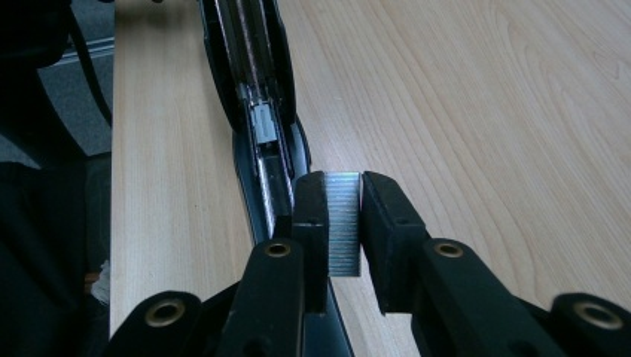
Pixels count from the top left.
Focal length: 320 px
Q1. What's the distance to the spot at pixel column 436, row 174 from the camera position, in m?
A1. 0.231

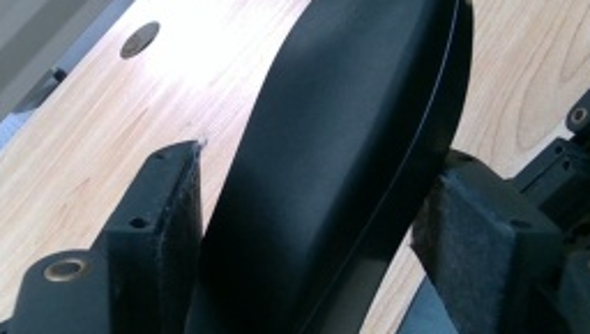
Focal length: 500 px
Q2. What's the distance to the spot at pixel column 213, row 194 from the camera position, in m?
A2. 0.294

